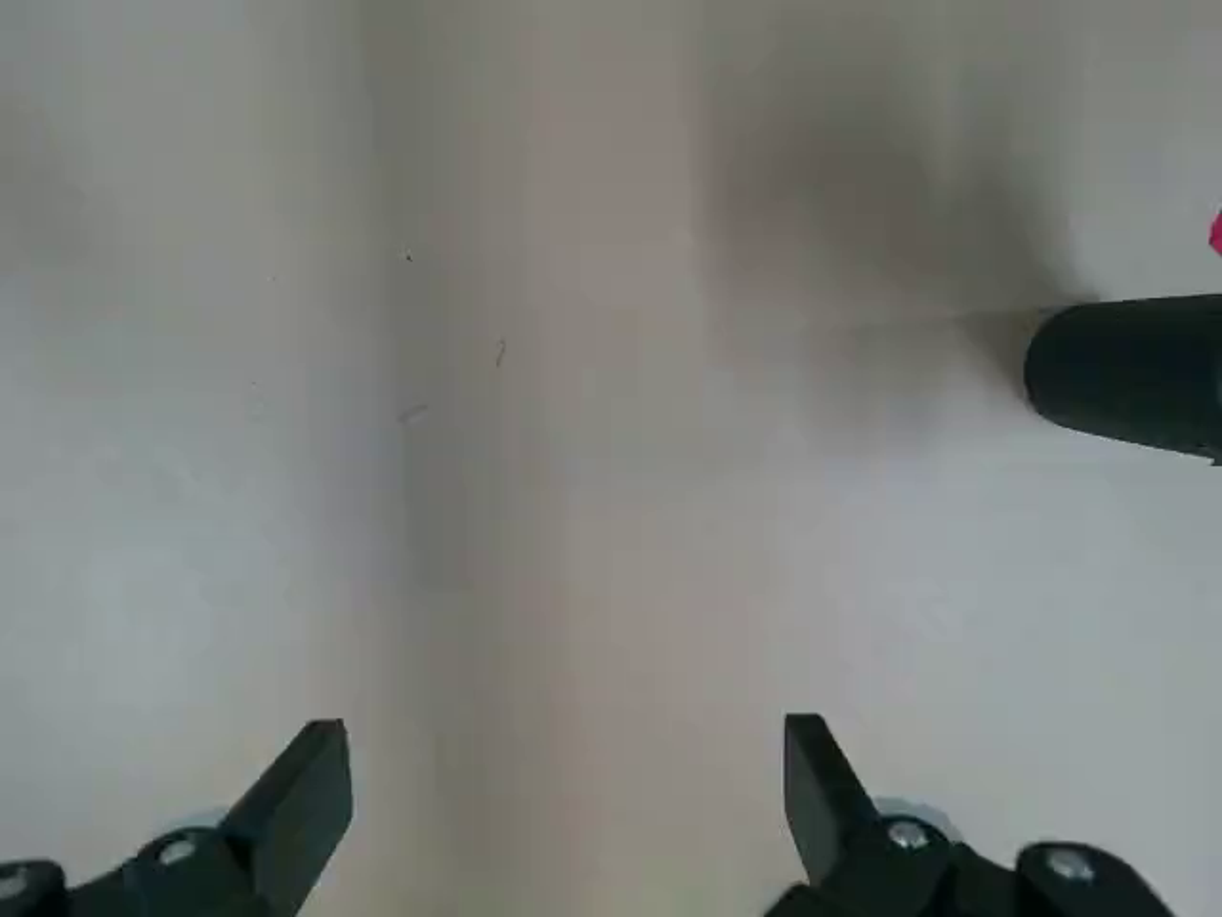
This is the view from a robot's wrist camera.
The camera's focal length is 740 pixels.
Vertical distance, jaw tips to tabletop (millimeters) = 415
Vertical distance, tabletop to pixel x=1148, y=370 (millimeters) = 142
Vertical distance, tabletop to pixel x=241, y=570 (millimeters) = 0
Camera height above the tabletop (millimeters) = 559
